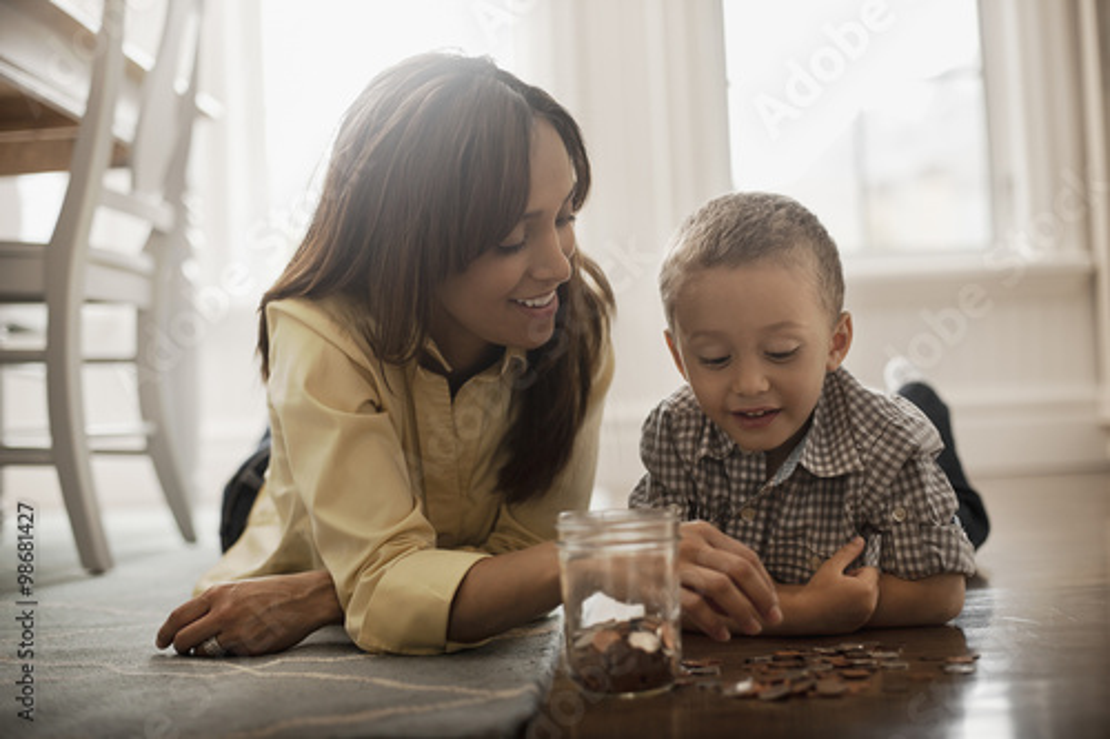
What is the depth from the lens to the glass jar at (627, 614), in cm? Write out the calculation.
Edges: (617, 509), (622, 695)
Actual size across the view ≈ 15.0 cm
Apparent size = √((622 − 617)² + (695 − 509)²) = 186 px
Focal length ≈ 1080 px
Depth = focal length × actual size ÷ apparent size = 1080 × 15.0 ÷ 186 = 87.1 cm
